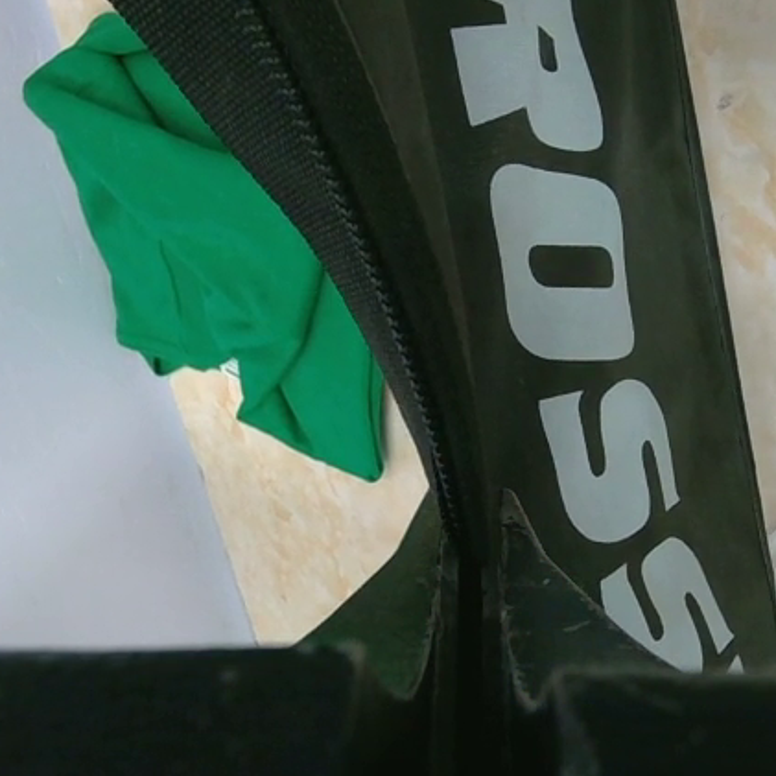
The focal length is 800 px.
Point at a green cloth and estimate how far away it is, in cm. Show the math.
Pixel: (225, 293)
Edge pixels: (33, 73), (367, 479)
Apparent size = √((367 − 33)² + (479 − 73)²) = 526 px
Physical size ≈ 26.6 cm
Distance from the camera = focal length × physical size / apparent size = 800 × 26.6 / 526 = 40.5 cm
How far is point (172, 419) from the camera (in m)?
0.585
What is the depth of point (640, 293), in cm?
21.0
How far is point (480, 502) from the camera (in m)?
0.106
